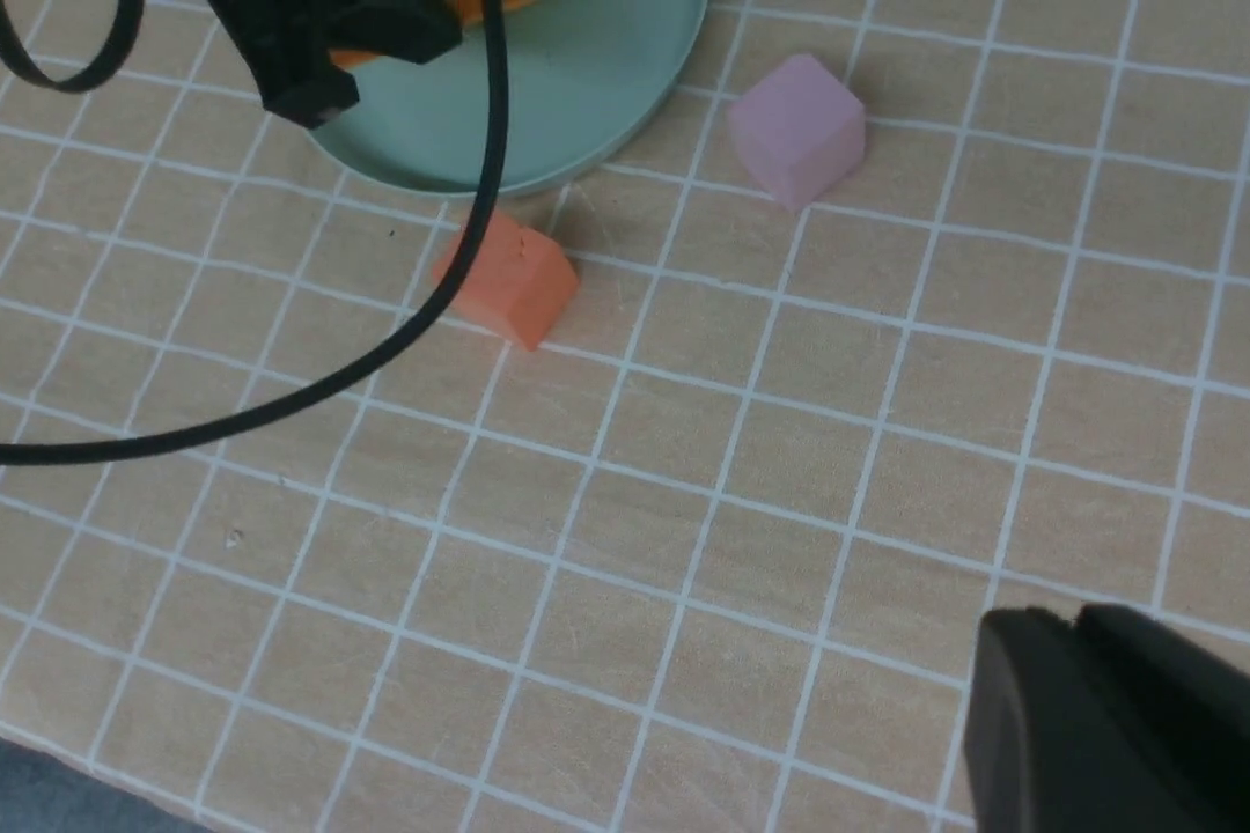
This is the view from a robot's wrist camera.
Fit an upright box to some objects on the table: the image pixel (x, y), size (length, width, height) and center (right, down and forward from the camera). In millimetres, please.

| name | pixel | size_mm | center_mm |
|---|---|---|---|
| purple block | [799, 131] | [41, 38, 35] | [64, -99, 388] |

